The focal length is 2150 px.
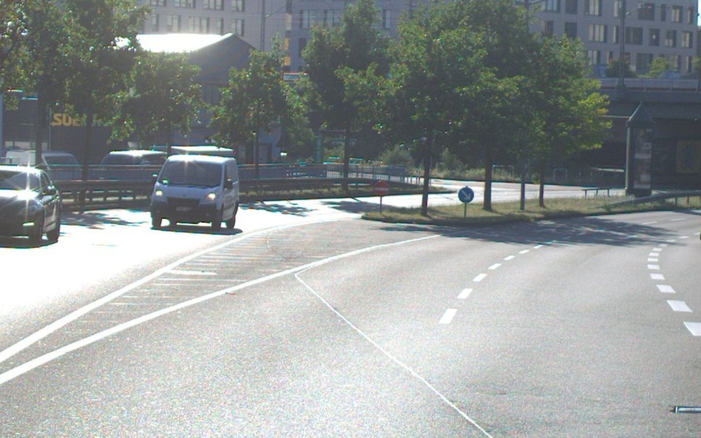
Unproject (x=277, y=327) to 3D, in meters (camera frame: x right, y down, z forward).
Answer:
(-0.77, 1.13, 22.63)

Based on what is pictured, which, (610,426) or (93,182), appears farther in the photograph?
(93,182)

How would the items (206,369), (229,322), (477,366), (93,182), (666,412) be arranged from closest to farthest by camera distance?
(666,412), (206,369), (477,366), (229,322), (93,182)

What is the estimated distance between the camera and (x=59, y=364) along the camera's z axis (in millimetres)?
16948

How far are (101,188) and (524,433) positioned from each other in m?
58.8

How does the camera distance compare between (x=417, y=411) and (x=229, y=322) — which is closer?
(x=417, y=411)

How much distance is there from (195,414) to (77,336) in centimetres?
650

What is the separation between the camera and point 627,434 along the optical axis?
13.9 metres

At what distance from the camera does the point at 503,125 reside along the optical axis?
7978 centimetres

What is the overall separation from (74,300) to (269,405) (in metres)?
10.7

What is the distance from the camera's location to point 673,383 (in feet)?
58.7

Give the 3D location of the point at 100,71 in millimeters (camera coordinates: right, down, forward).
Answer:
(-8263, -4838, 71418)

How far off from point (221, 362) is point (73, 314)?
16.9 feet

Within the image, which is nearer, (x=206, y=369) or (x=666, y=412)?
(x=666, y=412)

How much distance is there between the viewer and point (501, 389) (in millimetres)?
16602

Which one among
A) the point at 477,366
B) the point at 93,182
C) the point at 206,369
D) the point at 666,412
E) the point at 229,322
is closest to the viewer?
the point at 666,412

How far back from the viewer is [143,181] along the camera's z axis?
74337 mm

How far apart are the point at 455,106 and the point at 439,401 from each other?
63470 mm

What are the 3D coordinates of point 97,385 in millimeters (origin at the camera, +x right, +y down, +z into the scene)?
(-1824, 1194, 15565)

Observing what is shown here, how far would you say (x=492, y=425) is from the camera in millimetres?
14053

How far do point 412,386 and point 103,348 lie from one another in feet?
10.7

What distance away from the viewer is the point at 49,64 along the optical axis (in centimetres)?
6006

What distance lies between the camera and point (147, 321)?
22407 millimetres
